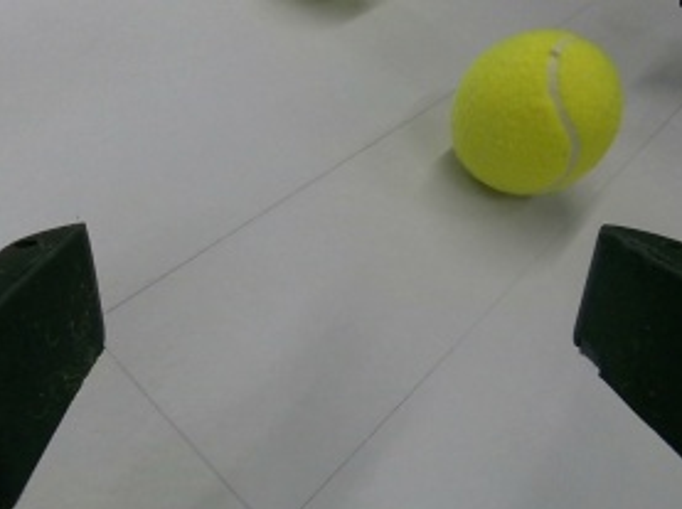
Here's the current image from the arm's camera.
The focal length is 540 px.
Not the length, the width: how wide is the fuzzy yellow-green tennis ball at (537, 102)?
6.2 centimetres
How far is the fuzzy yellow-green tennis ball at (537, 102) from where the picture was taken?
19.7 centimetres
